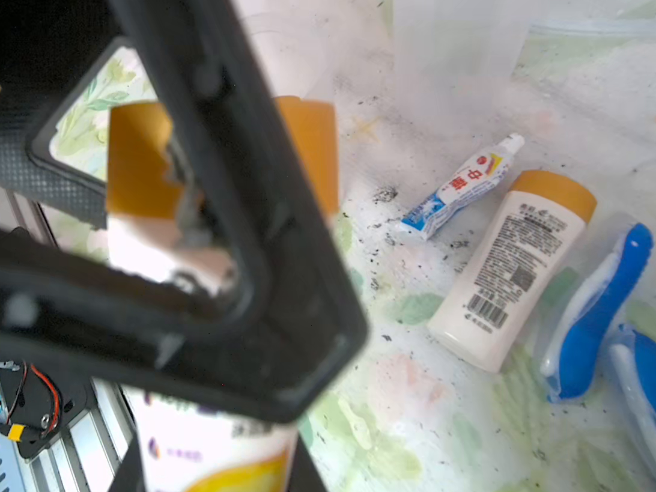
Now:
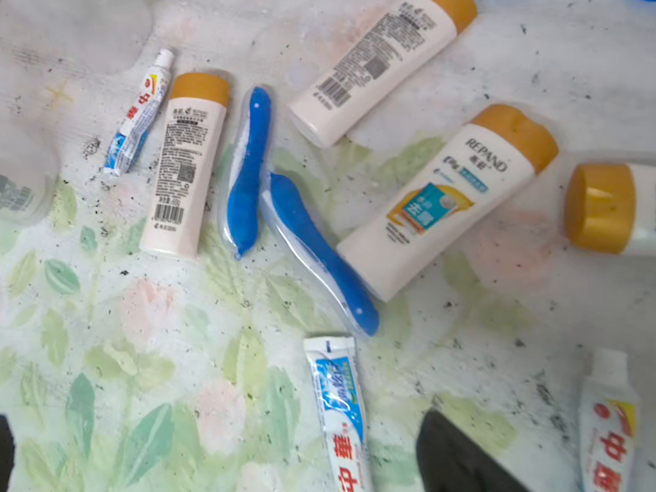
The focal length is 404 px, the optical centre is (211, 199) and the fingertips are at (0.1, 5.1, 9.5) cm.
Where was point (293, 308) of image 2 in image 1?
out of view
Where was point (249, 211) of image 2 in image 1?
[587, 357]
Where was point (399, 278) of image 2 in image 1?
out of view
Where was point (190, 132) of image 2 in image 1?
[539, 236]
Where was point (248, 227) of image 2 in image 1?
[580, 374]
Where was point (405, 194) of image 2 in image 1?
out of view
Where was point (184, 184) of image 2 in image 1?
[516, 289]
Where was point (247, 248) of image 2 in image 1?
[570, 396]
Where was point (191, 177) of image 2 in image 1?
[527, 285]
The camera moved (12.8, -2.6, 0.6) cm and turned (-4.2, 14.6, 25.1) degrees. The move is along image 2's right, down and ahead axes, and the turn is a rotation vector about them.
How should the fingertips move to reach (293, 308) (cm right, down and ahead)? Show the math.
In image 1: out of view, so can't triangulate
Estimated depth ≈ 25.0 cm
Right of the camera ≈ 5.1 cm
Down from the camera ≈ 6.2 cm
Offset = (right, down, depth) − fingertips = (5.1, 6.2, 25.0) − (0.1, 5.1, 9.5) = (5.0, 1.1, 15.5) cm
Between the fingers? no
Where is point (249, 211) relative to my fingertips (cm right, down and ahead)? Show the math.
In image 1: (587, 357)
Lens distortion: small
Without the rotation = (587, 357) rotated by (4.2, -14.6, -25.1) degrees = (446, 179)
Disparity in x = 446 − 249 = 197 px
Pixels from centre = 446 − 211 = 235 px
Depth = (focal length × move right − pixels from centre × move ahead) / disparity = (404 × 12.8 − 235 × 0.6) / 197 = (5171.2 − 141) / 197 = 5030.2 / 197 = 25.5 cm
Right of the camera = (x − centre x) × depth / focal length = (249 − 211) × 25.5 / 404 = 2.4 cm
Down from the camera = (y − centre y) × depth / focal length = (211 − 199) × 25.5 / 404 = 0.8 cm
Offset = (right, down, depth) − fingertips = (2.4, 0.8, 25.5) − (0.1, 5.1, 9.5) = (2.3, -4.3, 16.0) cm
Between the fingers? no
